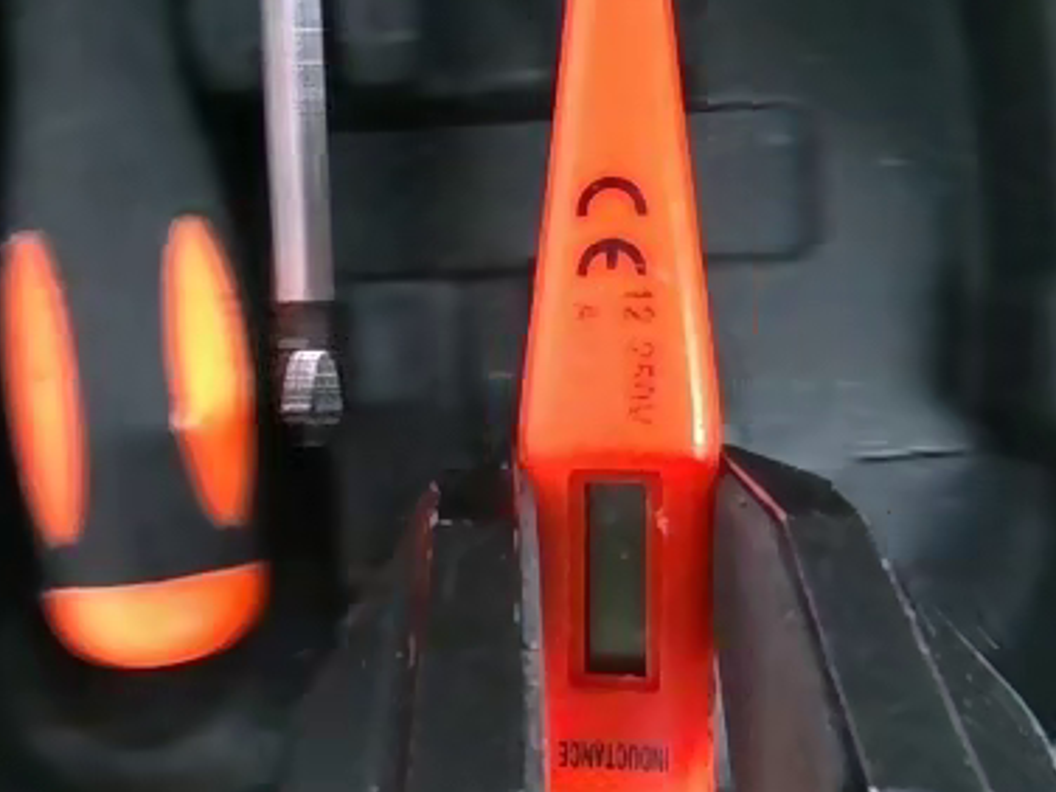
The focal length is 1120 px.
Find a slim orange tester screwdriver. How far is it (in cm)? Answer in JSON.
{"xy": [619, 439], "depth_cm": 9.2}
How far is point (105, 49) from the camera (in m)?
0.113
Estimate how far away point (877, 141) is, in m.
0.137
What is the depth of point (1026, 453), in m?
0.132
